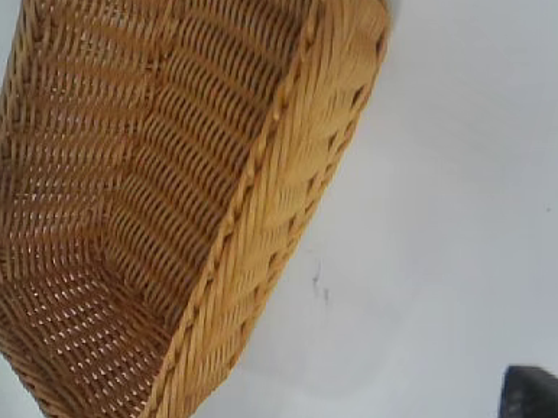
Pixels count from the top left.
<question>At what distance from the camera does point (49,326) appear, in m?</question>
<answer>The depth is 0.410 m.</answer>
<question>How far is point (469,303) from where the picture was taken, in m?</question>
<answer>Close to 0.311 m.</answer>
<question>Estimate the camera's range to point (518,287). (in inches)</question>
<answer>Estimated at 11.7 in.</answer>
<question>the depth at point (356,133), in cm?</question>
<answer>34.3 cm, roughly.</answer>
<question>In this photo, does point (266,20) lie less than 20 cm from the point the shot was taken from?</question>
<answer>no</answer>
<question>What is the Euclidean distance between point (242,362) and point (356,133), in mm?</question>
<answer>I'd say 137 mm.</answer>
